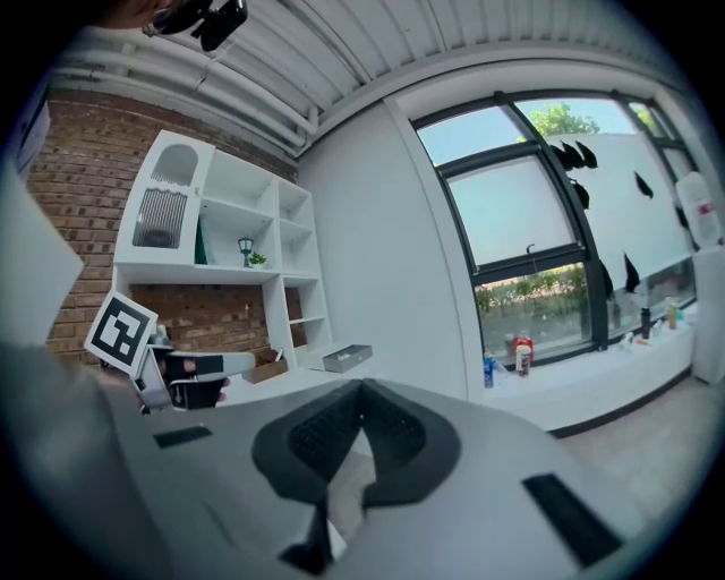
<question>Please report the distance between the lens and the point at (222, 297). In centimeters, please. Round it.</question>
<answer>Its depth is about 79 centimeters.</answer>
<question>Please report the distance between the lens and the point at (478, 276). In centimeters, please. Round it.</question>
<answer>Its depth is about 100 centimeters.</answer>
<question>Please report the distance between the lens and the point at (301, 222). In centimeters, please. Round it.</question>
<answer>Its depth is about 115 centimeters.</answer>
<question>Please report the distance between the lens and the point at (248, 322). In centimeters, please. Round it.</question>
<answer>Its depth is about 89 centimeters.</answer>
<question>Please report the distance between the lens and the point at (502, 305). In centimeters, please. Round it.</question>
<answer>Its depth is about 96 centimeters.</answer>
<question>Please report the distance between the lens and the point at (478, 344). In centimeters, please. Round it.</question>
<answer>Its depth is about 76 centimeters.</answer>
